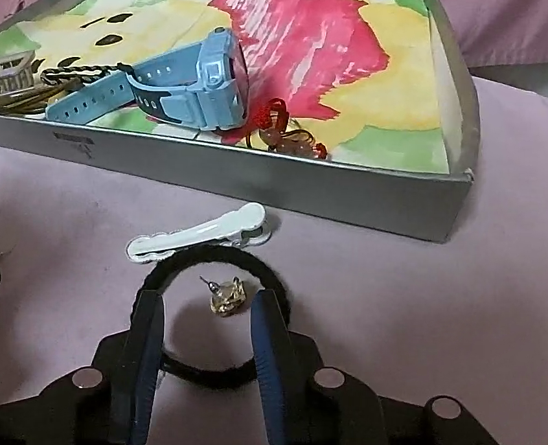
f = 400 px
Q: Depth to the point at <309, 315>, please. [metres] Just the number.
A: 0.137
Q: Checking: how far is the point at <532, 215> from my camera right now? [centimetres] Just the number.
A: 16.5
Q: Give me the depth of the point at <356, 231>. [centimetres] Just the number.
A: 15.9
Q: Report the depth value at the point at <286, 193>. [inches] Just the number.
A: 6.1
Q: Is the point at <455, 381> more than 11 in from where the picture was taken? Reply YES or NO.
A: NO
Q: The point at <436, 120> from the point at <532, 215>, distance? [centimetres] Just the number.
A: 7.2
